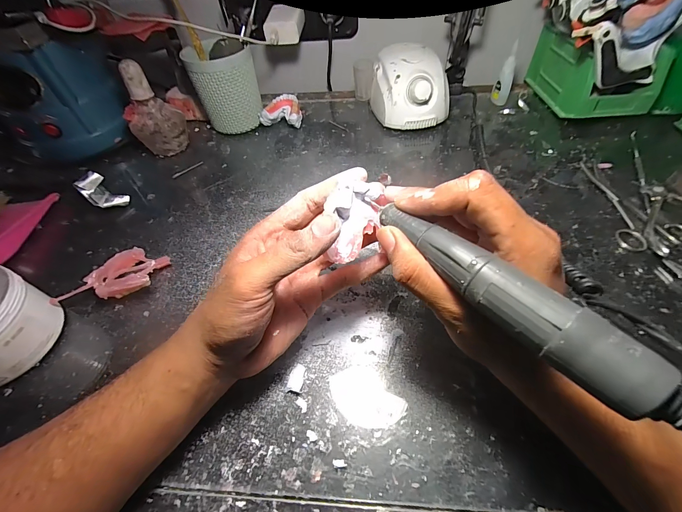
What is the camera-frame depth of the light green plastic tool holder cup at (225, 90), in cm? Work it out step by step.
Edges: (245, 47), (245, 133)
True span parallel to the image plane ≈ 13.3 cm
Span in the image = 133 − 47 = 86 px
Focal length ≈ 300 px
Distance = focal length × true span / span in the image = 300 × 13.3 / 86 = 46.4 cm
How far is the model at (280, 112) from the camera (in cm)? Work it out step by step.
Edges: (259, 115), (302, 115)
True span parallel to the image plane ≈ 7.1 cm
Span in the image = 302 − 259 = 43 px
Distance = focal length × true span / span in the image = 300 × 7.1 / 43 = 49.5 cm
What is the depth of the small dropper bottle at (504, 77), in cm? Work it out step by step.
Edges: (518, 39), (496, 105)
True span parallel to the image plane ≈ 10.8 cm
Span in the image = √((518 − 496)² + (105 − 39)²) = 70 px
Distance = focal length × true span / span in the image = 300 × 10.8 / 70 = 46.3 cm
